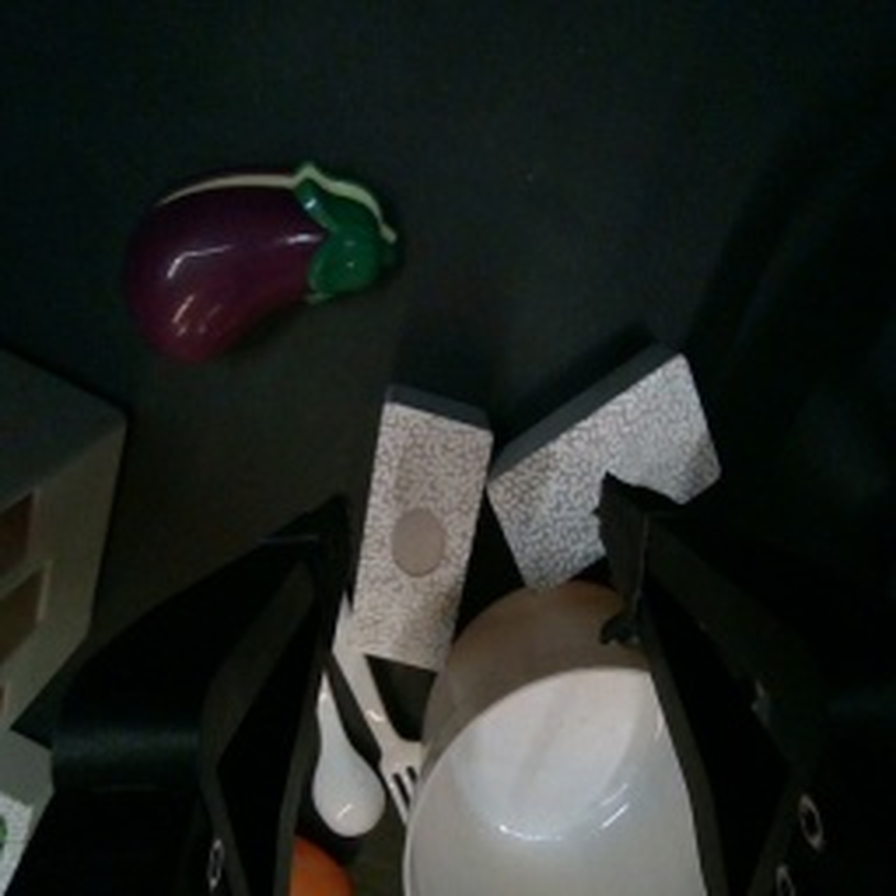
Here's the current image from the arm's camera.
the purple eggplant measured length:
0.074 m
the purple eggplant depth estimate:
0.153 m
